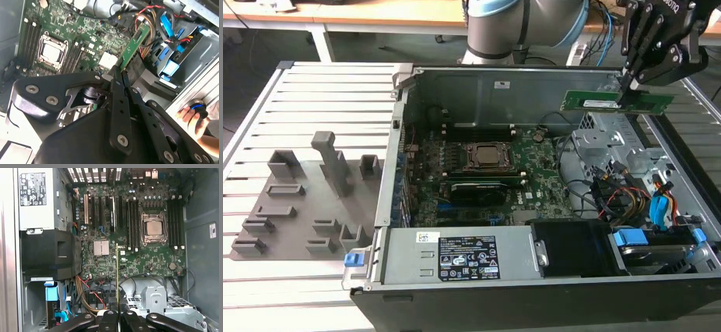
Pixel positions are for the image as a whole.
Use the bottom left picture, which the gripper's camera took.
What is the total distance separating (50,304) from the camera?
0.268 m

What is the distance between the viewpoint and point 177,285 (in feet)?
1.369

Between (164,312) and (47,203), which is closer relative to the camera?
(47,203)

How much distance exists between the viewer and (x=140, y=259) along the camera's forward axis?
40.4 centimetres

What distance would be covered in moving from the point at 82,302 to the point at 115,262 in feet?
0.495

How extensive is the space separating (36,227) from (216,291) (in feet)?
1.308

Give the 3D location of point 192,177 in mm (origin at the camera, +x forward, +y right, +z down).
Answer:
(355, 222, -197)

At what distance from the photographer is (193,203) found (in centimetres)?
36.0

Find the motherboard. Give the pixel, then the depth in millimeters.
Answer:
(136,246), 400 millimeters

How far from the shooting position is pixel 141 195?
1.331ft

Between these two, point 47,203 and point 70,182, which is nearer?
point 47,203

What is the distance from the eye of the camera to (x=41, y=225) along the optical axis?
25.7cm

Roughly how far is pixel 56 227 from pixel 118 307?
201 mm

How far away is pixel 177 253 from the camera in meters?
0.405

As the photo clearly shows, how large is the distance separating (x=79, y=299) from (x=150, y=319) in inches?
8.99

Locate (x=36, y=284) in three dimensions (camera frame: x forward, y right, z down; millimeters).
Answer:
(309, -165, 75)

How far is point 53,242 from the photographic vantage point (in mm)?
255

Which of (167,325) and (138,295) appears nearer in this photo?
(167,325)

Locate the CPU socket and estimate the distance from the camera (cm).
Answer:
(153,229), 39.8 cm
